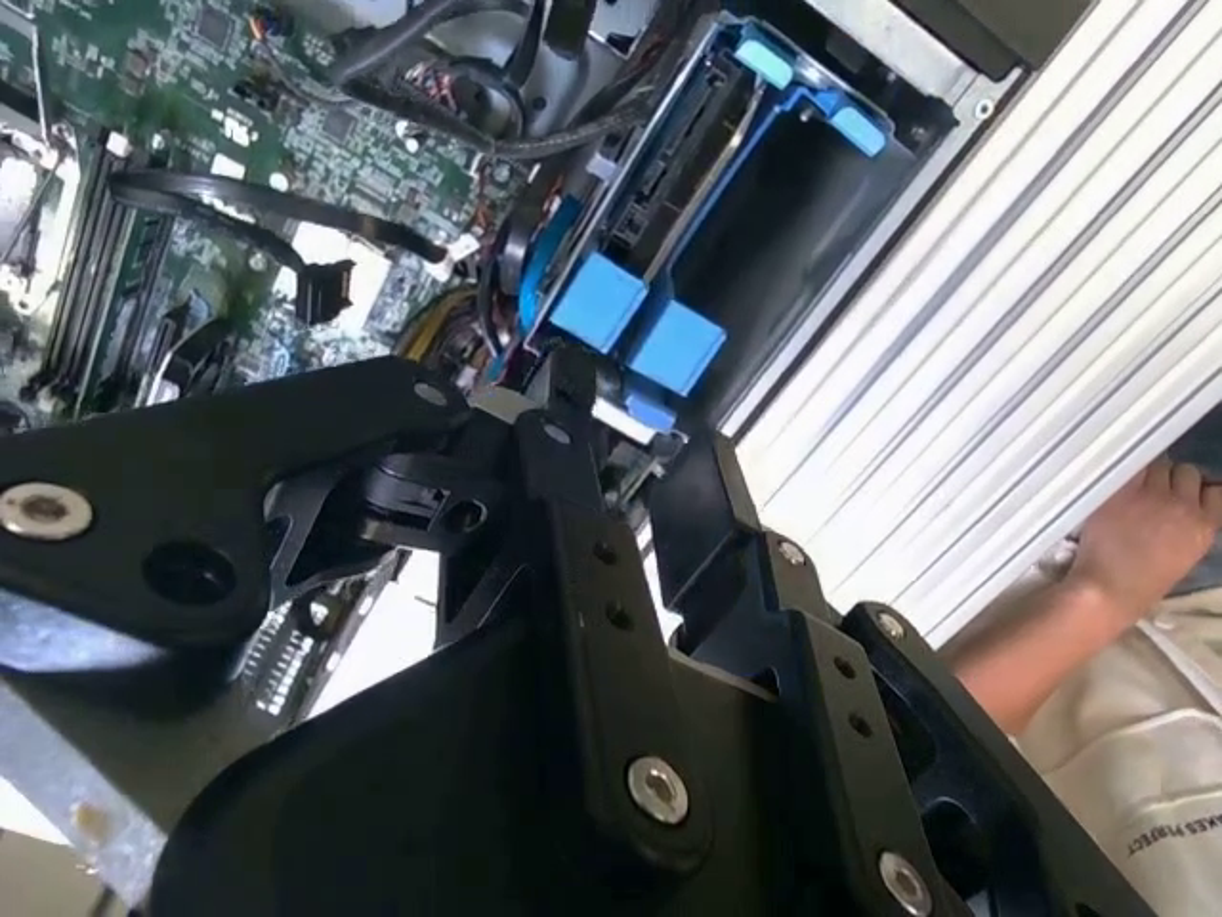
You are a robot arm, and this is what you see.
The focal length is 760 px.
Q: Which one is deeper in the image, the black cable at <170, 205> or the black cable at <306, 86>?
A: The black cable at <306, 86>.
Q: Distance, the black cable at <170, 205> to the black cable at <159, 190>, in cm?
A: About 0.6 centimetres.
